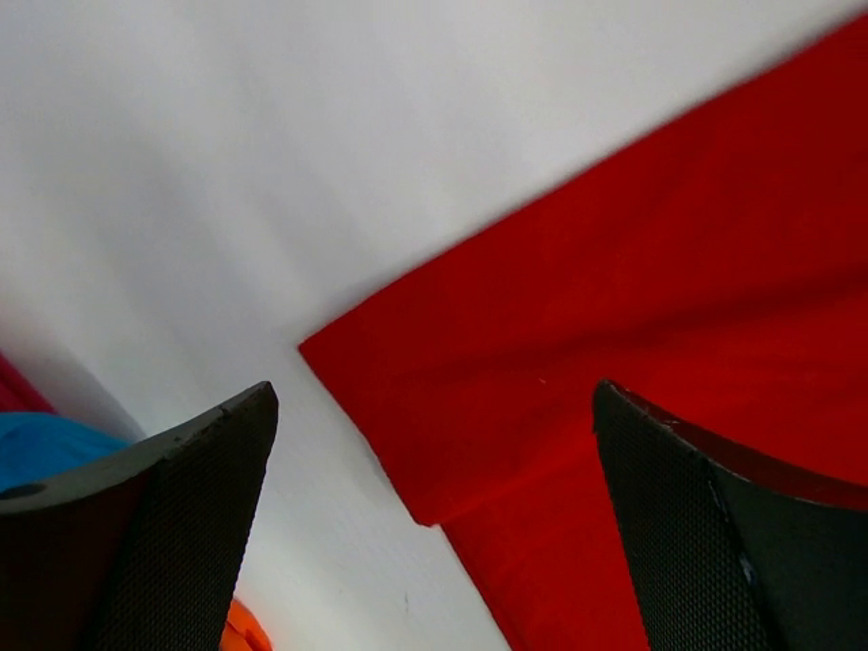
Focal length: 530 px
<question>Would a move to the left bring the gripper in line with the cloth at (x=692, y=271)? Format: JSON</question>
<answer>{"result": false}</answer>
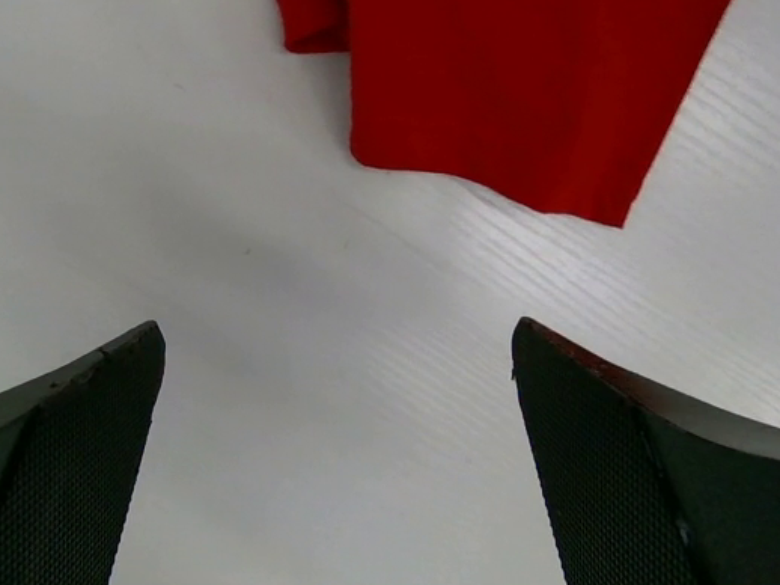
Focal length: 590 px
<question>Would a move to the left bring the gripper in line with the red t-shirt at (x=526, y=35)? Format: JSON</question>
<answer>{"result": false}</answer>
